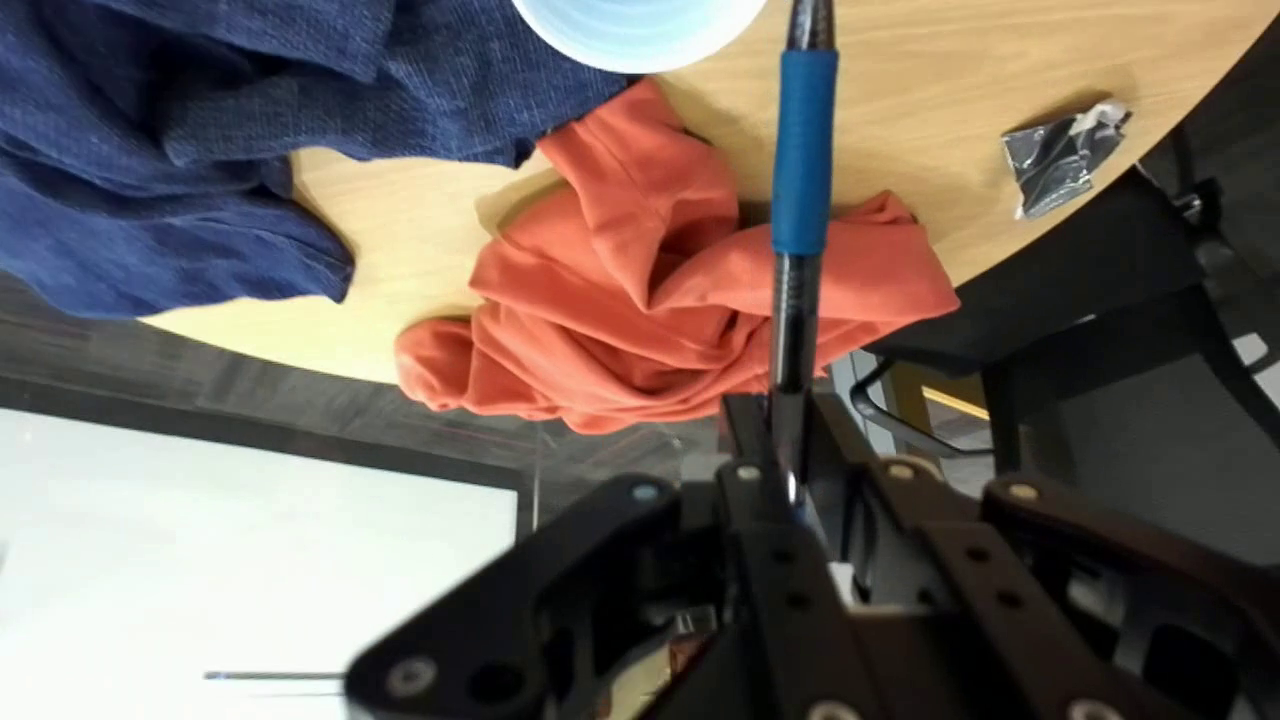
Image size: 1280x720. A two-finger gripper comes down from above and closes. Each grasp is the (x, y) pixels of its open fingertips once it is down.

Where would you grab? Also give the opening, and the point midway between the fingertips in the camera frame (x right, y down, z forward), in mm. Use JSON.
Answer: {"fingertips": [[1007, 189], [1132, 123]], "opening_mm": 86, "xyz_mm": [294, -143, 515]}

